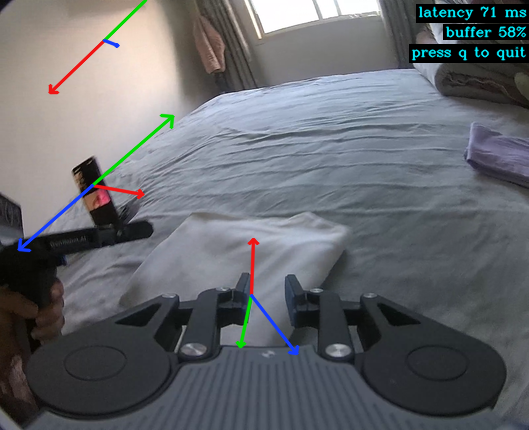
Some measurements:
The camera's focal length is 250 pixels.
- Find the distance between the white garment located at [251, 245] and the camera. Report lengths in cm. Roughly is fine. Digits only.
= 24
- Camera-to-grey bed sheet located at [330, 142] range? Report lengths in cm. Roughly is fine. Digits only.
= 45
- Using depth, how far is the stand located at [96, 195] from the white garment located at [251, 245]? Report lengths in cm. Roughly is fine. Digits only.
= 38
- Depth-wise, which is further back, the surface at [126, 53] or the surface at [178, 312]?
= surface at [126, 53]
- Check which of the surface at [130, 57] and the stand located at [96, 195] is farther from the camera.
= surface at [130, 57]
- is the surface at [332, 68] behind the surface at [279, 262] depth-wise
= yes
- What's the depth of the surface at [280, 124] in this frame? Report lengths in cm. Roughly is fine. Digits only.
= 65
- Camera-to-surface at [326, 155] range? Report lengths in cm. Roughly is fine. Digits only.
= 41
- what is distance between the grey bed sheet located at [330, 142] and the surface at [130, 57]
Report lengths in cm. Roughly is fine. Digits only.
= 213
